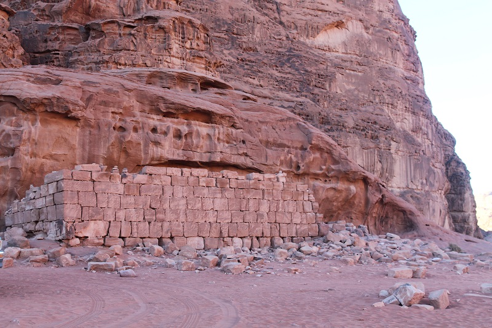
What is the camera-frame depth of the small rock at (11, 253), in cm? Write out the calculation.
Edges: (3, 253), (20, 253)
Actual size across the view ≈ 34.7 cm
Size in the image = 20 - 3 = 17 px
Focal length ≈ 550 px
Distance from the camera = focal length × actual size / size in the image = 550 × 34.7 / 17 = 1122.6 cm
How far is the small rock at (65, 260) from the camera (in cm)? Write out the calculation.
Edges: (56, 261), (75, 261)
Actual size across the view ≈ 39.8 cm
Size in the image = 75 - 56 = 19 px
Distance from the camera = focal length × actual size / size in the image = 550 × 39.8 / 19 = 1152.1 cm
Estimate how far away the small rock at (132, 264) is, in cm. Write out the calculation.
Edges: (122, 263), (138, 263)
Actual size across the view ≈ 33.6 cm
Size in the image = 138 - 122 = 16 px
Distance from the camera = focal length × actual size / size in the image = 550 × 33.6 / 16 = 1155.0 cm
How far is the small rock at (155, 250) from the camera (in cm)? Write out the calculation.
Edges: (148, 250), (164, 250)
Actual size across the view ≈ 37.2 cm
Size in the image = 164 - 148 = 16 px
Distance from the camera = focal length × actual size / size in the image = 550 × 37.2 / 16 = 1278.8 cm
